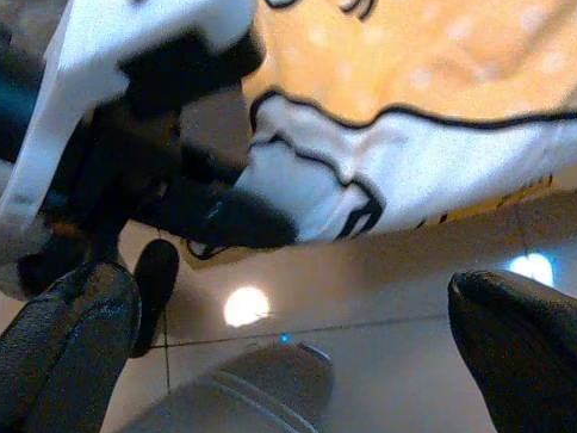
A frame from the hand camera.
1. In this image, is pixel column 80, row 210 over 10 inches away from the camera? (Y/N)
N.
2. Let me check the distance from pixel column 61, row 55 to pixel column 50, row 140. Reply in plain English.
The distance is about 1.0 inches.
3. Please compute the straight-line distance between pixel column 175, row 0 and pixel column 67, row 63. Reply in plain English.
Looks like 1.2 inches.
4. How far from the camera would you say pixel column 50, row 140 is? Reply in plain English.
5.3 inches or so.
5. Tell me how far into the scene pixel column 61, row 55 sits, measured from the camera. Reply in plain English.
That's 4.7 inches.
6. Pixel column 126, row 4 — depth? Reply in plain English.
It's about 4.6 inches away.
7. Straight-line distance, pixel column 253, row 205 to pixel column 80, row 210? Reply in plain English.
Straight line: 2.6 inches.
